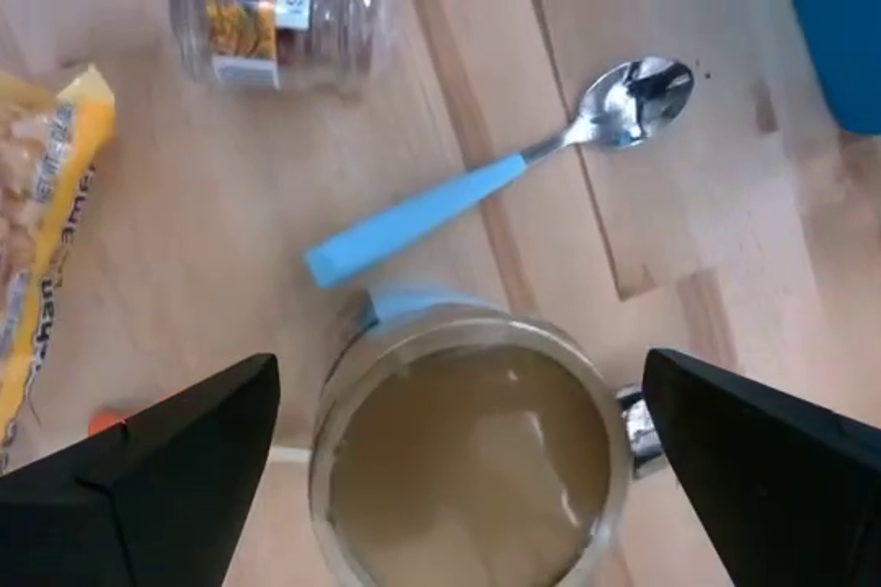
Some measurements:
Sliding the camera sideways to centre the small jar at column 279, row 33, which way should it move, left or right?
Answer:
left
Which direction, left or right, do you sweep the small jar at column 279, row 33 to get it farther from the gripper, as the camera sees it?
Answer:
left
